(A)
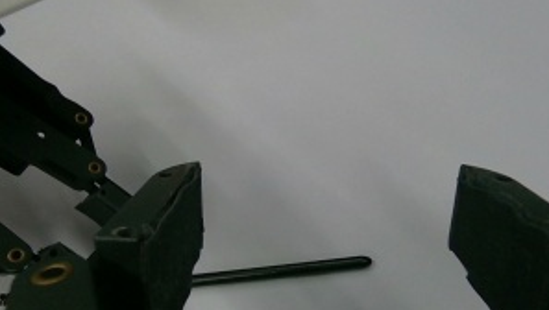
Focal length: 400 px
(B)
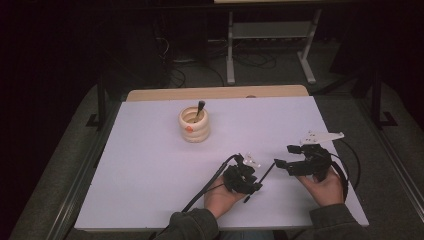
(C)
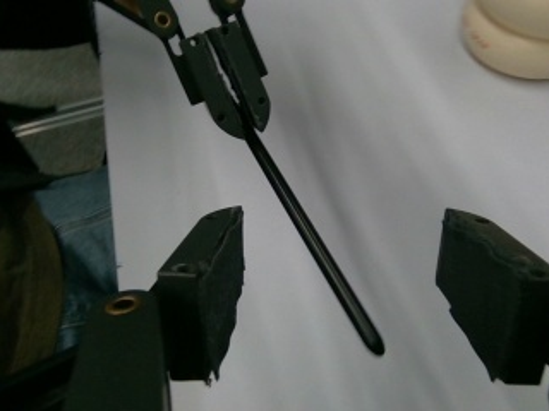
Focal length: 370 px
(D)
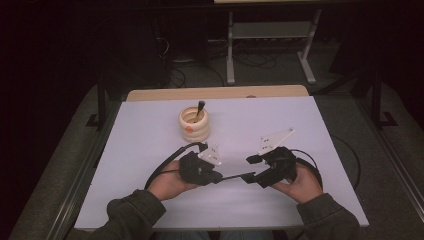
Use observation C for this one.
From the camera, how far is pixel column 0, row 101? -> 49.6 inches
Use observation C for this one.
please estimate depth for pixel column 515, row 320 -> 2.6 inches
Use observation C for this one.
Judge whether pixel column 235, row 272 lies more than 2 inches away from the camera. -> Yes
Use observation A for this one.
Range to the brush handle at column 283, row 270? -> 7.1 inches
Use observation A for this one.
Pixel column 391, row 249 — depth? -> 7.2 inches
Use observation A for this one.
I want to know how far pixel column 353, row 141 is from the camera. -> 8.7 inches
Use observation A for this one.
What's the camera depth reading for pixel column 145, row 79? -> 10.7 inches
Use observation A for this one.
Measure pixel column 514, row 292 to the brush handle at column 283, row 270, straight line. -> 4.5 inches
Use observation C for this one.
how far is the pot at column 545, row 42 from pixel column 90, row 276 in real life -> 15.8 inches
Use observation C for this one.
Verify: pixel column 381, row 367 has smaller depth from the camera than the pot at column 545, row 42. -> Yes
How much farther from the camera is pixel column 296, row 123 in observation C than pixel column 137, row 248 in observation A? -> 7.8 inches
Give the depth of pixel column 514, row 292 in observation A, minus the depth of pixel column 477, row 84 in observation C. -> -7.1 inches
